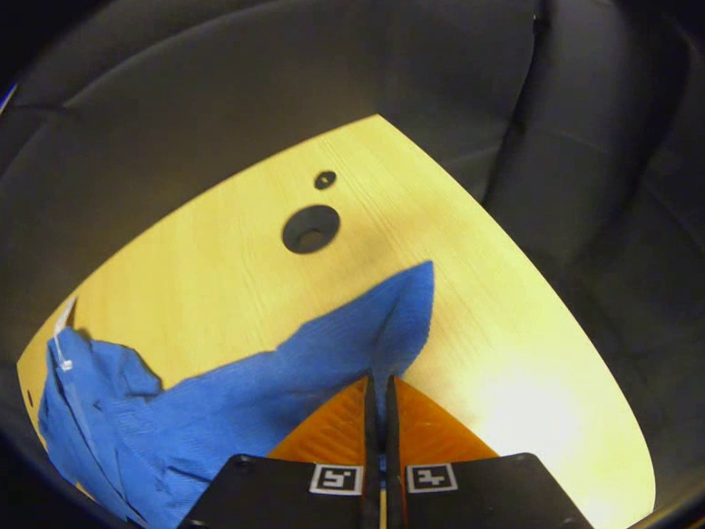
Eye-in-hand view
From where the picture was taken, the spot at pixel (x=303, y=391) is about 15.5 cm away.
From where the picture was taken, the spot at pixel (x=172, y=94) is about 17.2 cm away.
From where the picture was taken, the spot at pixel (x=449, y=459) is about 6.7 cm away.
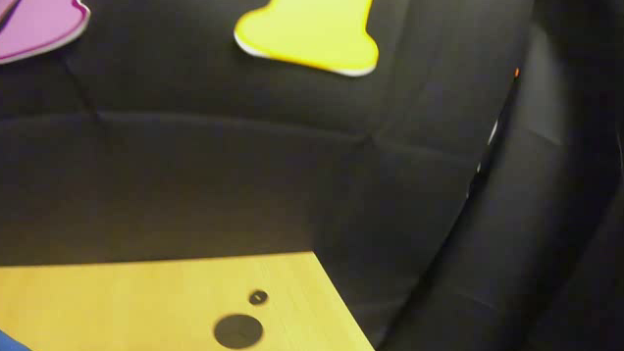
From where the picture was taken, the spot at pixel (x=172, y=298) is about 26.6 cm away.
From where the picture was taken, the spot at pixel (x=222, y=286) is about 29.7 cm away.
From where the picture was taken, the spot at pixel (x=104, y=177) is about 28.8 cm away.
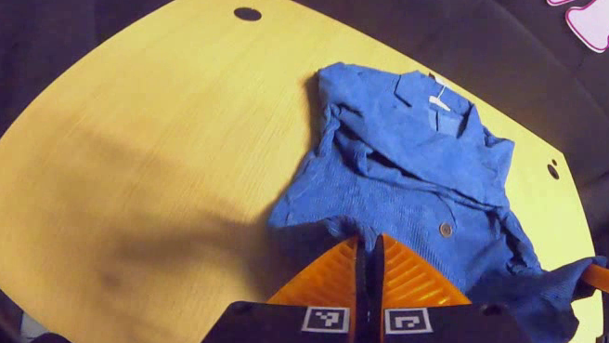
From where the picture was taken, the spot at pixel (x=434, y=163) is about 38.8 cm away.
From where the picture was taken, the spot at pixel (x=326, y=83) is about 39.2 cm away.
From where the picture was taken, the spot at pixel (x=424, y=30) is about 47.1 cm away.
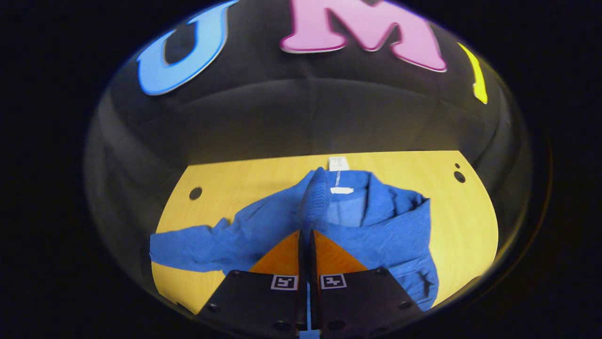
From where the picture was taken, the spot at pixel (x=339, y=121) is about 32.1 cm away.
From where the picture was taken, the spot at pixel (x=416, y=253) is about 17.9 cm away.
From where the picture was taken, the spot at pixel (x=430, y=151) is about 37.3 cm away.
